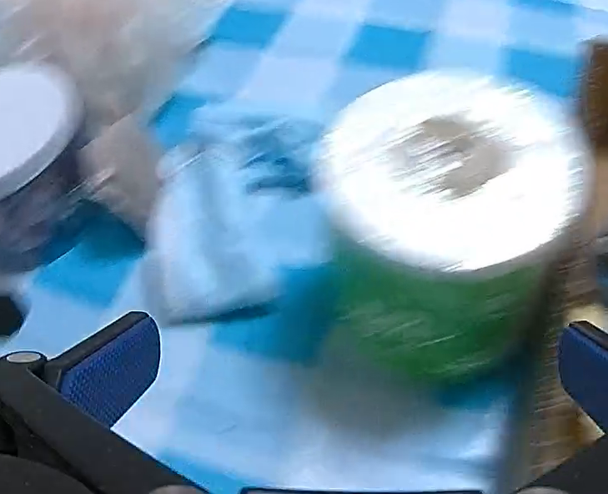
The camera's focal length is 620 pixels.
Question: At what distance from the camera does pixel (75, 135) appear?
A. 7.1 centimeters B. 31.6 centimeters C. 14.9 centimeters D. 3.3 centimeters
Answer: B. 31.6 centimeters

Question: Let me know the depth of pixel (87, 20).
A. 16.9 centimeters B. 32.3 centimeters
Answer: B. 32.3 centimeters

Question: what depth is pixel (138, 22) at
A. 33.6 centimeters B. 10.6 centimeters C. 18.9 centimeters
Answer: A. 33.6 centimeters

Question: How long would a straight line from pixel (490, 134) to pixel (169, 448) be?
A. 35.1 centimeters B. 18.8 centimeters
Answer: B. 18.8 centimeters

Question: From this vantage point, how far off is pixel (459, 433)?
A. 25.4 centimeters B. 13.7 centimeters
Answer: A. 25.4 centimeters

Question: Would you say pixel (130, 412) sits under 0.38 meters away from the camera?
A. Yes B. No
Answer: A. Yes

